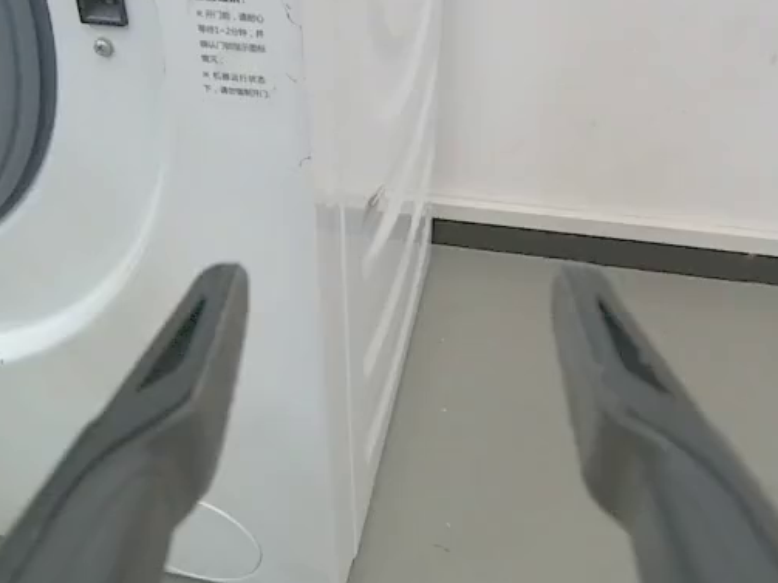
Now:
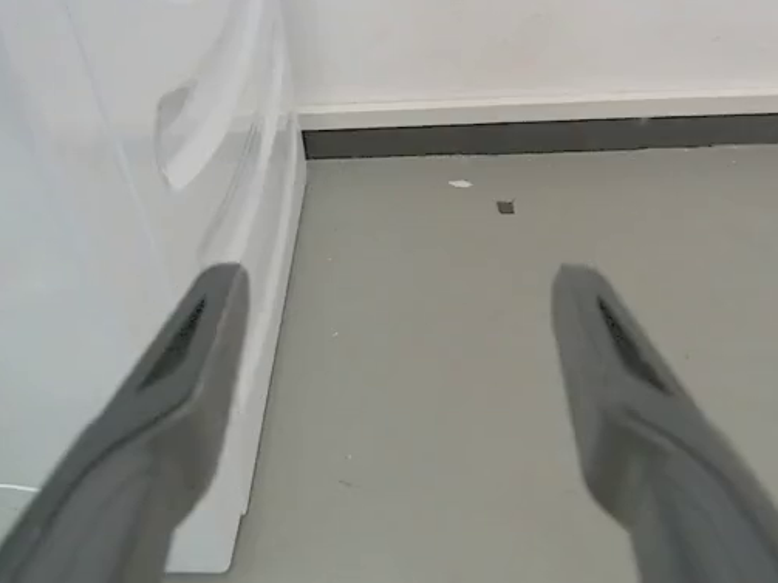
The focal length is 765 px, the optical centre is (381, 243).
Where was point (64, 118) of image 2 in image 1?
[325, 223]
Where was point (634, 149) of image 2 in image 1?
[739, 281]
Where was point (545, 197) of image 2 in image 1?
[649, 313]
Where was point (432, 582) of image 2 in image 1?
out of view
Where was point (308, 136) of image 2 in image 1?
[437, 224]
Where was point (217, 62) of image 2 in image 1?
[397, 167]
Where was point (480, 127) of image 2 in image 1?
[596, 240]
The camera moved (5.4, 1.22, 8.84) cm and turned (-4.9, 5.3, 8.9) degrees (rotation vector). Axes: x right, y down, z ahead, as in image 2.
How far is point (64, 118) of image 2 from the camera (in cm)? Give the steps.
Same point in image 1: (325, 223)
Lens distortion: small
Corrected for the turn = (325, 223) rotated by (4.9, -5.3, -8.9) degrees = (245, 171)
Parallax in x = 245 − 64 = 181 px
Pixels from centre = 245 − 381 = -136 px
Depth = (focal length × move right − pixels from centre × move ahead) / parallax = (765 × 5.4 − (-136) × 8.84) / 181 = (4131 − (-1202.24)) / 181 = 5333.24 / 181 = 29.5 cm
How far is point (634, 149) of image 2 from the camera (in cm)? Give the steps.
Same point in image 1: (739, 281)
Lens distortion: small
Corrected for the turn = (739, 281) rotated by (4.9, -5.3, -8.9) degrees = (654, 167)
Parallax in x = 654 − 634 = 20 px
Pixels from centre = 654 − 381 = 273 px
Depth = (focal length × move right − pixels from centre × move ahead) / parallax = (765 × 5.4 − 273 × 8.84) / 20 = (4131 − 2413.32) / 20 = 1717.68 / 20 = 85.9 cm
